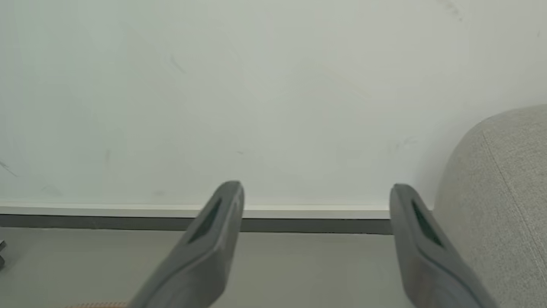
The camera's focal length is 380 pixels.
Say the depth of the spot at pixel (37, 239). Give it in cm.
91.6
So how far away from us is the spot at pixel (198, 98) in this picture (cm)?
66.6
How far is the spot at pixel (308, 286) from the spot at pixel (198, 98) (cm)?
38.5
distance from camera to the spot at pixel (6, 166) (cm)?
86.7
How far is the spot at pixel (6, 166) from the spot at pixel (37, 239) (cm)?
18.0
